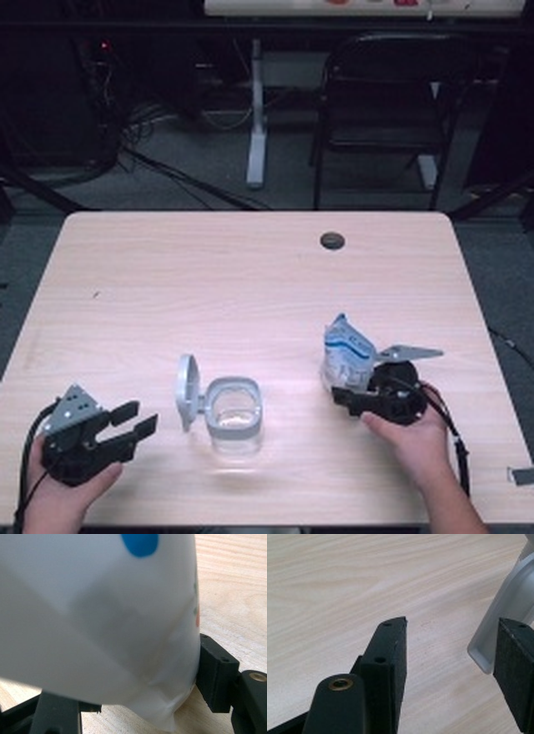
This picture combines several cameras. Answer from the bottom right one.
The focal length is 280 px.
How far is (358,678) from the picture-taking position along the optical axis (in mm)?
80

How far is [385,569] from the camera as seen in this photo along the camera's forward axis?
0.24m

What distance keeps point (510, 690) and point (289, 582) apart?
0.19 metres

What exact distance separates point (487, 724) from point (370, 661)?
116 mm

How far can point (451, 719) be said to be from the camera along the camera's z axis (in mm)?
167

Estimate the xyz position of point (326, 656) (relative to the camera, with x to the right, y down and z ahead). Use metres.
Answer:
(-0.047, 0.015, 0.189)

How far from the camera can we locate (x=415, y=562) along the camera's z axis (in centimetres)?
25.5

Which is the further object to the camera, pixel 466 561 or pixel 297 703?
pixel 466 561

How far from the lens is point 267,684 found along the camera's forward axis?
174 mm

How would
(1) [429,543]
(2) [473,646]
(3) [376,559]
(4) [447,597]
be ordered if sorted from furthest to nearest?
(1) [429,543] → (3) [376,559] → (4) [447,597] → (2) [473,646]

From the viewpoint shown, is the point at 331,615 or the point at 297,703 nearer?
the point at 297,703

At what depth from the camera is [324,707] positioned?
0.225ft

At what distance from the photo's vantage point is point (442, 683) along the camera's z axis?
182 mm

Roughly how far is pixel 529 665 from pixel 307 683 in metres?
0.14

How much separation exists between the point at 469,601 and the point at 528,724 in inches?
6.33

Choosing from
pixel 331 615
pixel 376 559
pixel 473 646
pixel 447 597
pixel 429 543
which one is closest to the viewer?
pixel 473 646

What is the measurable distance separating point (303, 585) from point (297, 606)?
2.1 cm

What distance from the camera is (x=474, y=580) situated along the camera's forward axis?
24.7cm

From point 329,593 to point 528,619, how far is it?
0.493 feet

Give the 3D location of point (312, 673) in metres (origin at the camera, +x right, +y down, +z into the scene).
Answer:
(-0.054, 0.025, 0.181)

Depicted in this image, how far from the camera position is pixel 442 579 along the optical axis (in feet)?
0.80

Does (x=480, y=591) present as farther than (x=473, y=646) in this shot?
Yes

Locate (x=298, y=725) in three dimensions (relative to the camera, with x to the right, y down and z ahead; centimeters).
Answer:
(-2.6, 2.3, 7.4)
